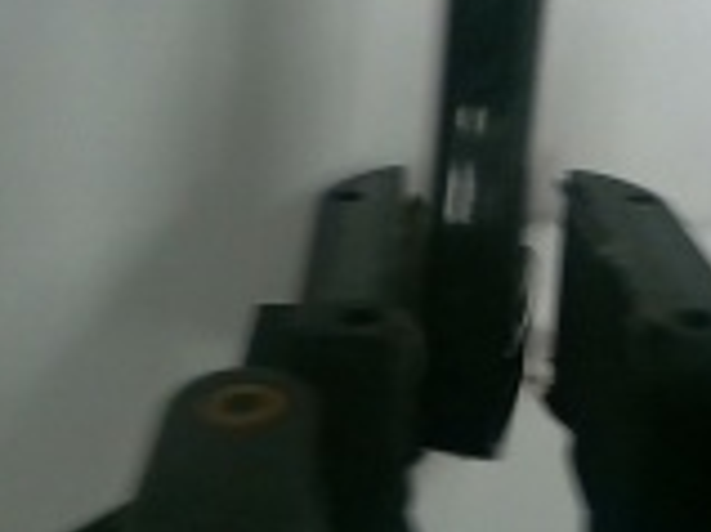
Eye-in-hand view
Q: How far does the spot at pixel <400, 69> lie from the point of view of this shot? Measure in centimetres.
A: 9.5
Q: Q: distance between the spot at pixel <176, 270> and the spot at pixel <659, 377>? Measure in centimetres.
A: 4.7
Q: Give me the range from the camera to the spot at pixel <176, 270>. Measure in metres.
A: 0.095
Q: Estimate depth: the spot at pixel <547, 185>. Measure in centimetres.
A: 9.9
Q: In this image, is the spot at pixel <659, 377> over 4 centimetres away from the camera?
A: yes
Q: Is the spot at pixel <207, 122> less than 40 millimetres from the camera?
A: no
